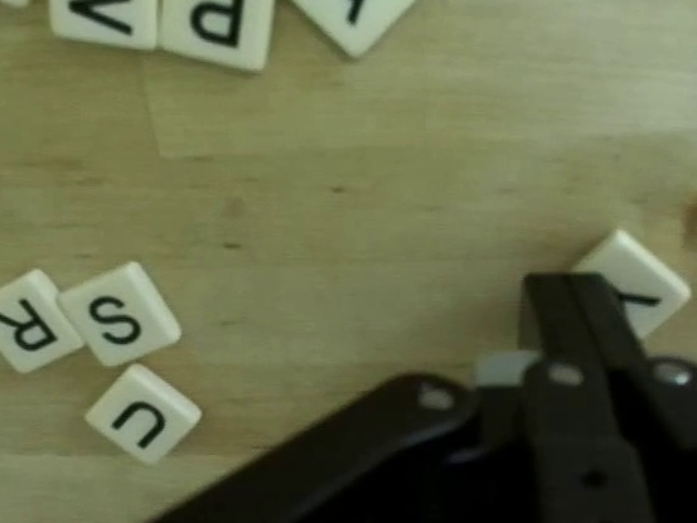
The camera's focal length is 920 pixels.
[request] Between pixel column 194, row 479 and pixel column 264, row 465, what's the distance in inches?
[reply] ~4.3 inches
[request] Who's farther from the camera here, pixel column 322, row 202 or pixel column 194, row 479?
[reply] pixel column 194, row 479
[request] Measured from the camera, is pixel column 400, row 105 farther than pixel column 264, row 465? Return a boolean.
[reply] true
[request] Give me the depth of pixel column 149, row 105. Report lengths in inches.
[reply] ~6.7 inches
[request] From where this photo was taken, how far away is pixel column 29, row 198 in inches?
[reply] ~7.2 inches
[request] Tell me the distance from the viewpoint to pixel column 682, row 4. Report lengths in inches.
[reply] ~5.7 inches
